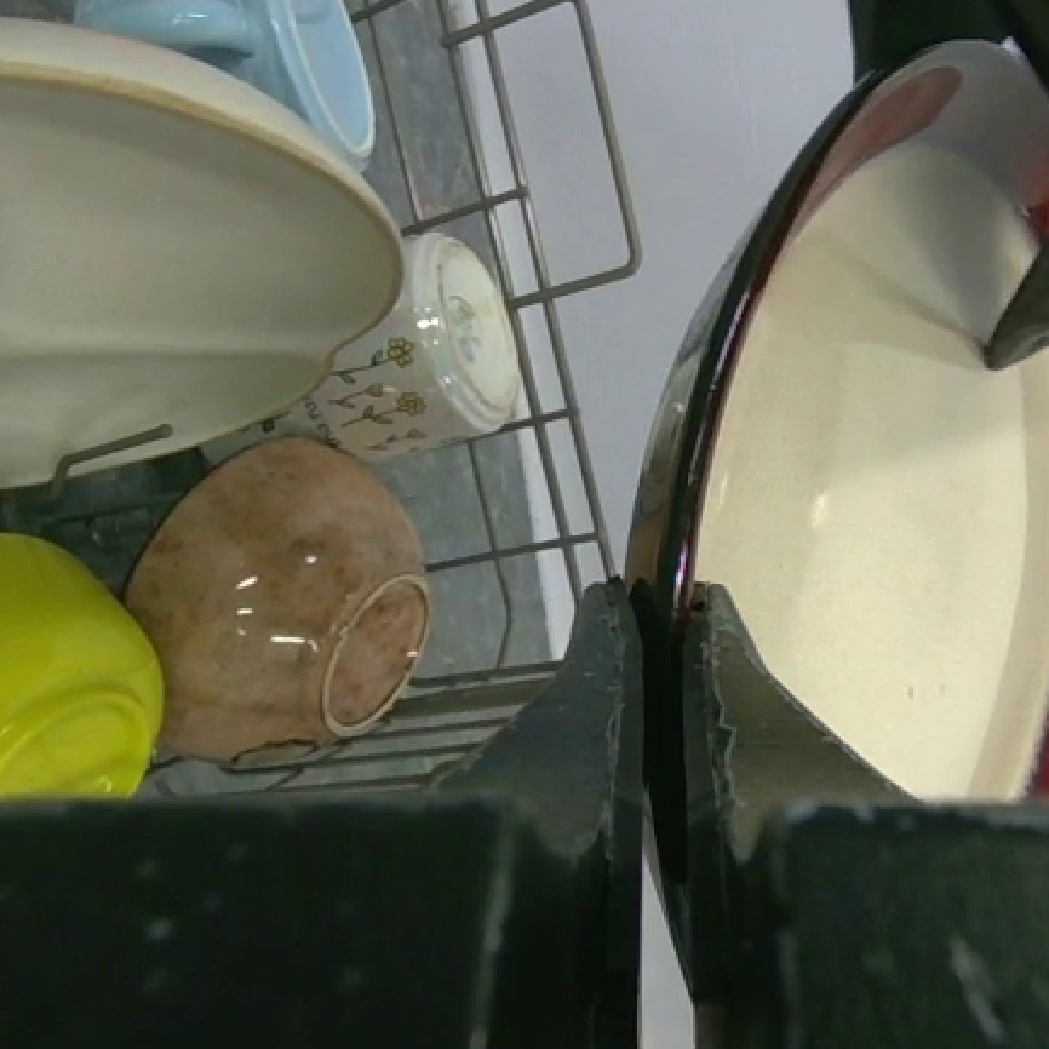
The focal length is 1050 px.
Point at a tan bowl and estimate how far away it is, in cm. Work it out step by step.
Position in the image: (277, 597)
Opposite edges: (241, 454), (317, 747)
Span in pixels = √((317 - 241)² + (747 - 454)²) = 303 px
Real span ≈ 10.9 cm
Distance = focal length · real span / span in pixels = 1050 · 10.9 / 303 = 37.8 cm
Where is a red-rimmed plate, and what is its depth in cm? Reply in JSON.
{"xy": [883, 483], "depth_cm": 20.5}
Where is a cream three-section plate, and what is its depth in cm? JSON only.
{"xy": [27, 250], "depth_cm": 24.7}
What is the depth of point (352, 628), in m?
0.37
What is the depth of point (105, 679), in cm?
29.6
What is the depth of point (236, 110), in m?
0.21
